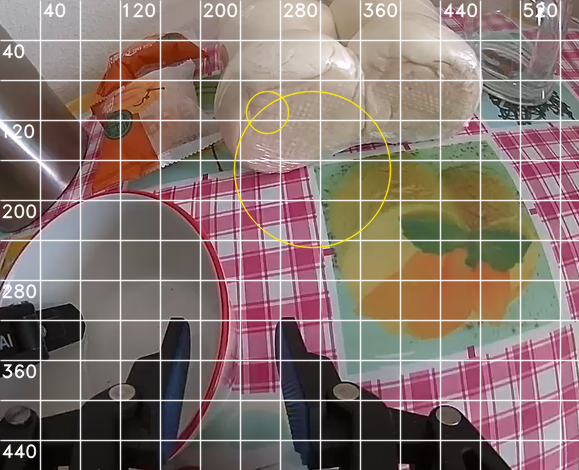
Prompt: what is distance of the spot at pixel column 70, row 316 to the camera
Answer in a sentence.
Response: The depth of the spot at pixel column 70, row 316 is 13.5 centimeters.

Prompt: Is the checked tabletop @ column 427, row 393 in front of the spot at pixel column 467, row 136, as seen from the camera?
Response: Yes

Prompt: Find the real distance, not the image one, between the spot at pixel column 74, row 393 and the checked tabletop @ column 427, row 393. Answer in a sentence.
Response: The direct distance between the spot at pixel column 74, row 393 and the checked tabletop @ column 427, row 393 works out to 16.3 centimeters.

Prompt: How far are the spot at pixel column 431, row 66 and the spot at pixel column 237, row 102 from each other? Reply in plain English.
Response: Straight-line distance, the spot at pixel column 431, row 66 to the spot at pixel column 237, row 102: 9.3 centimeters.

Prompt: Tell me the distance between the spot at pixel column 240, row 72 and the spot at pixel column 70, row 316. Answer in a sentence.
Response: The spot at pixel column 240, row 72 and the spot at pixel column 70, row 316 are 13.9 centimeters apart.

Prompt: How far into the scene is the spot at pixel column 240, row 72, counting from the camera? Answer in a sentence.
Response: Seen from the camera, the spot at pixel column 240, row 72 lies at a depth of 14.3 centimeters.

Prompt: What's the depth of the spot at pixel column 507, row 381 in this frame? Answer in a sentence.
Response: The z-distance from the camera to the spot at pixel column 507, row 381 is 12.1 centimeters.

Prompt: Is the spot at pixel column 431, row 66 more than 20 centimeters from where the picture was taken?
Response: No

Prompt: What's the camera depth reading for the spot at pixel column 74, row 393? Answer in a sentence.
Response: The photo places the spot at pixel column 74, row 393 at a depth of 13.1 centimeters.

